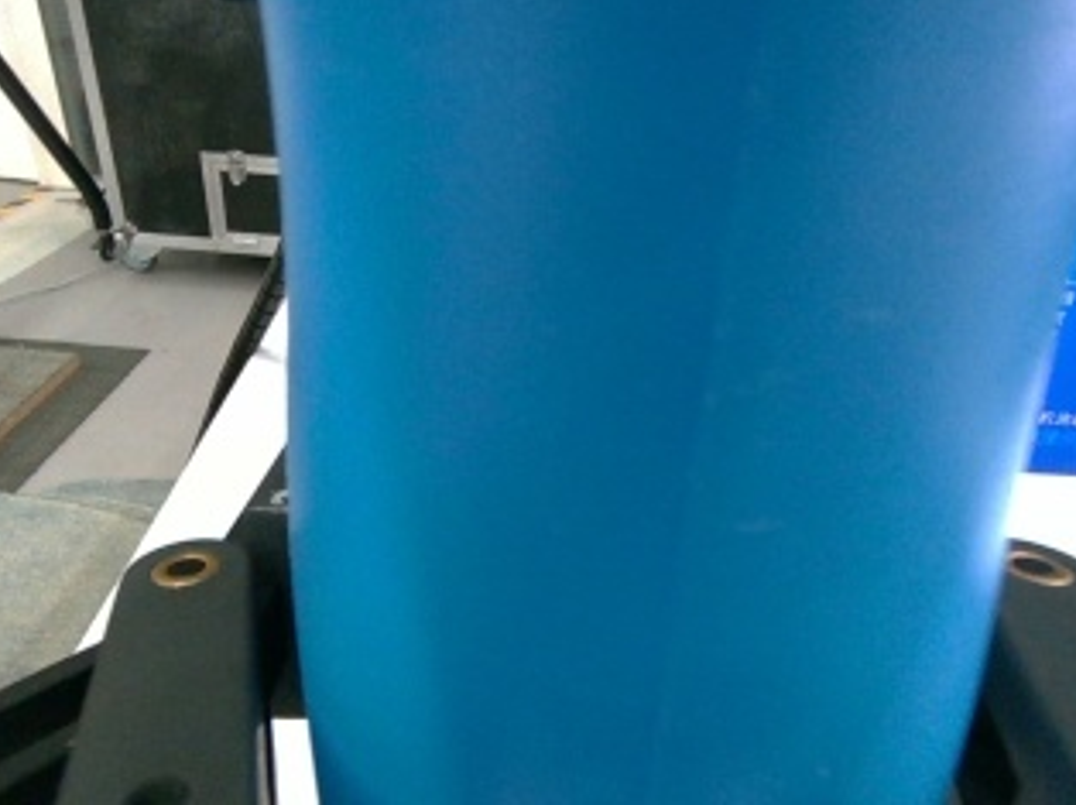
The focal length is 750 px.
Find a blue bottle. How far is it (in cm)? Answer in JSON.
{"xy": [687, 210], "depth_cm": 4.2}
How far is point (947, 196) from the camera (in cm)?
4.3
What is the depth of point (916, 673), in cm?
5.7
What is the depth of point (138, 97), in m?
1.627
